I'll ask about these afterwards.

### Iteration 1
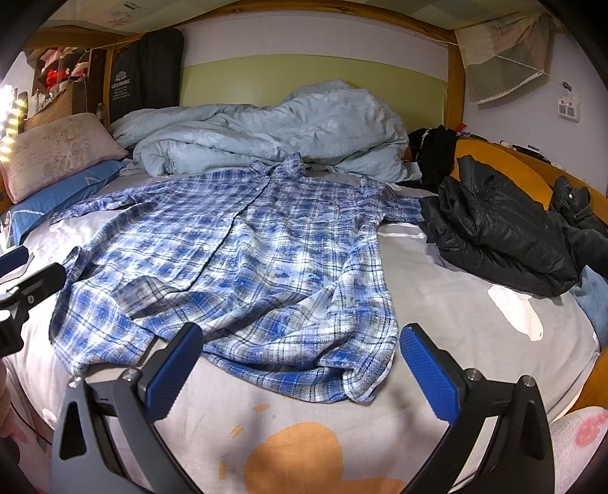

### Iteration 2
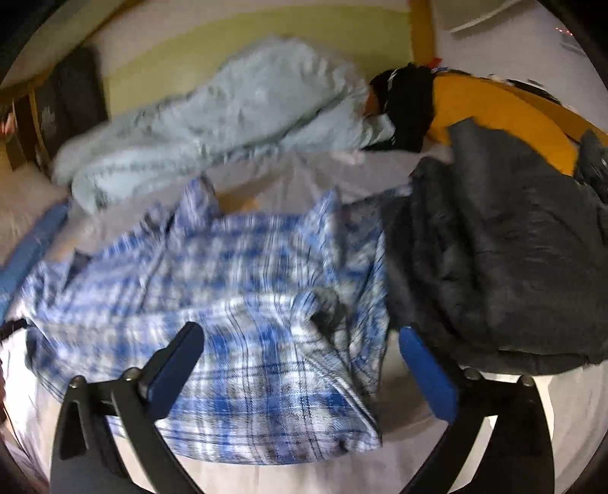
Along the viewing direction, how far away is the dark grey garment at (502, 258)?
About 0.096 meters from the camera.
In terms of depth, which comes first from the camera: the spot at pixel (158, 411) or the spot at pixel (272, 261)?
It's the spot at pixel (158, 411).
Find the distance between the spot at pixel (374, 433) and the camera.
Somewhere near 0.111 meters.
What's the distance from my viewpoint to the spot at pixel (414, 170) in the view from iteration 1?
The spot at pixel (414, 170) in the view from iteration 1 sits about 0.744 meters away.
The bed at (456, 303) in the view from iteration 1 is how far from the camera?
I'd estimate 0.233 meters.
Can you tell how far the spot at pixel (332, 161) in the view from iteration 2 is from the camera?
The camera is 0.482 meters from the spot at pixel (332, 161) in the view from iteration 2.
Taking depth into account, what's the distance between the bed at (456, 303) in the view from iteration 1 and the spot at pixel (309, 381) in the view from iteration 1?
Just about 0.198 meters.
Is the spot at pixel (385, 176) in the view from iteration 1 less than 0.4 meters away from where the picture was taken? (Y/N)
N.
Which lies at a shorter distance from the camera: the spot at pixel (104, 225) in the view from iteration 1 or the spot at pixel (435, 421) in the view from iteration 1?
That's the spot at pixel (435, 421) in the view from iteration 1.
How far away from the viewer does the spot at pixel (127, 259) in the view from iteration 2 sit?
It's 0.340 meters away.
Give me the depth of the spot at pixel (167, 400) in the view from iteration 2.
Roughly 0.062 meters from the viewpoint.
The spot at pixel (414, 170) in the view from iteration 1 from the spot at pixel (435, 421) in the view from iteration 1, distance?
Approximately 0.818 meters.
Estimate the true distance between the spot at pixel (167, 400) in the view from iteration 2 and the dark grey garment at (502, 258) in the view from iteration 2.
The distance is about 0.172 meters.
